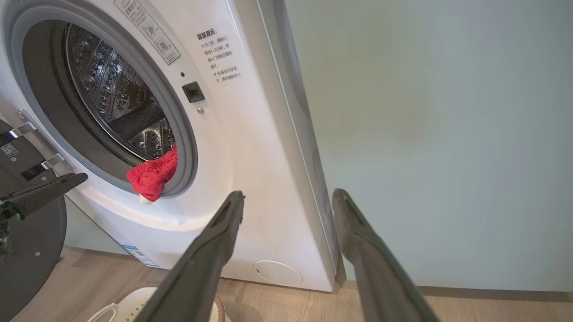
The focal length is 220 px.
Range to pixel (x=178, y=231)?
46.3cm
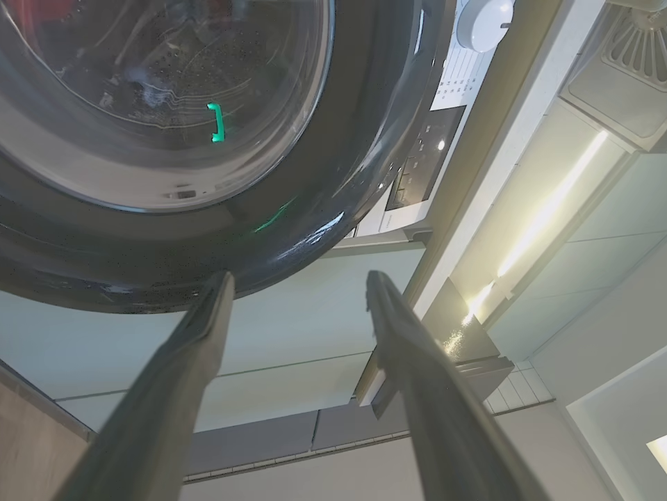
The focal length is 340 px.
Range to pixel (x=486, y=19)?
33.9cm
